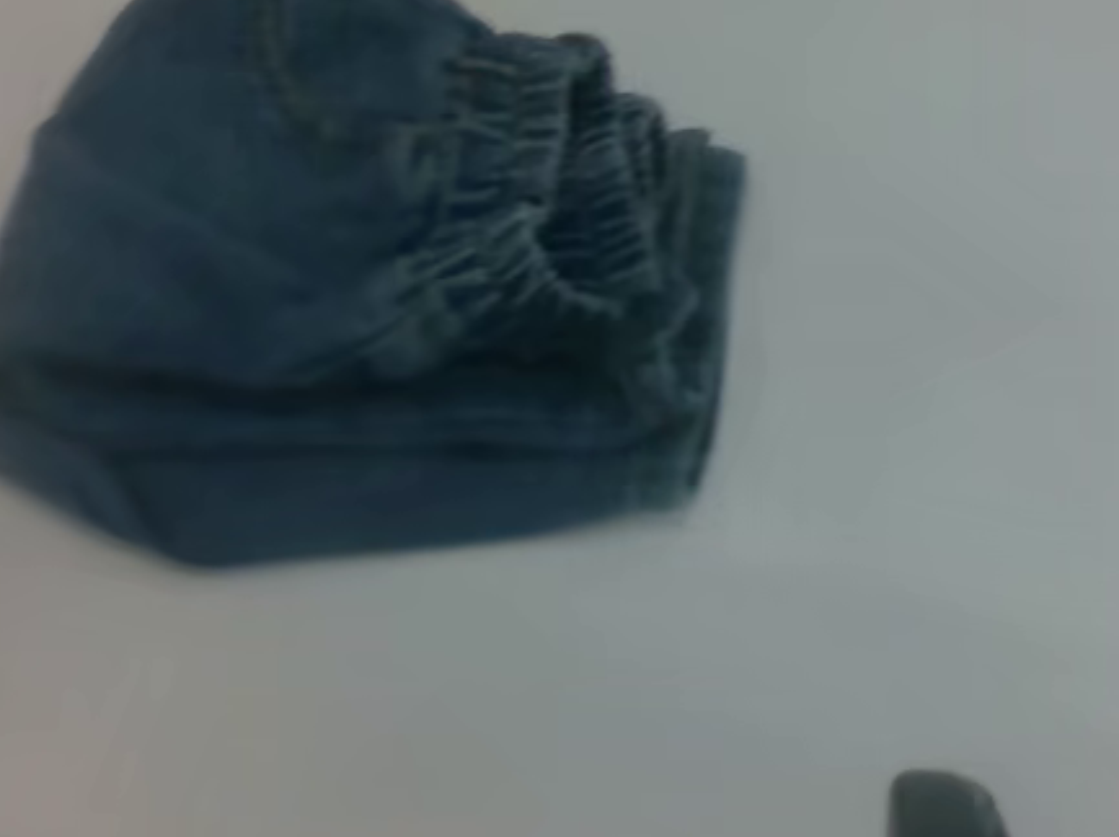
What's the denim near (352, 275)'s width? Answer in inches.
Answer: ~10.3 inches
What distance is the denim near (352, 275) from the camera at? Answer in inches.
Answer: ~20.8 inches
